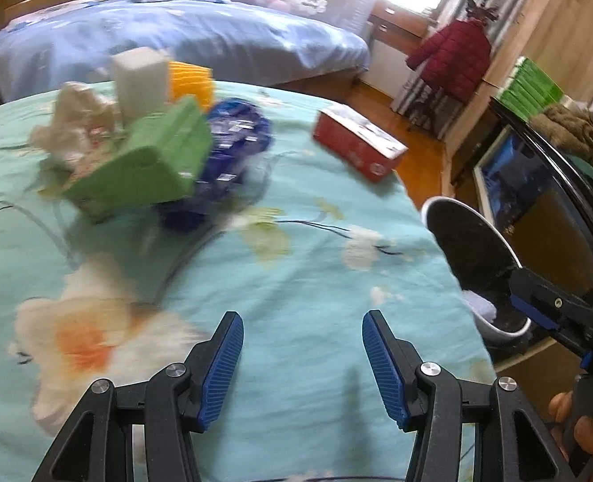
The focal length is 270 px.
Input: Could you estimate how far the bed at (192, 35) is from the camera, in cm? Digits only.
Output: 42.1
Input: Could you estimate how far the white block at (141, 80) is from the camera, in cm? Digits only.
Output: 13.5
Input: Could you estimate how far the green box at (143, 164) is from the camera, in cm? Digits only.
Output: 11.2
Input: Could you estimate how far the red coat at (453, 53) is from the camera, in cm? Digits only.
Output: 135.5
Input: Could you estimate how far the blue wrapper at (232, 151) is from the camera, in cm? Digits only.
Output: 16.8
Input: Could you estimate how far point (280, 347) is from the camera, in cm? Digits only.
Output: 13.5
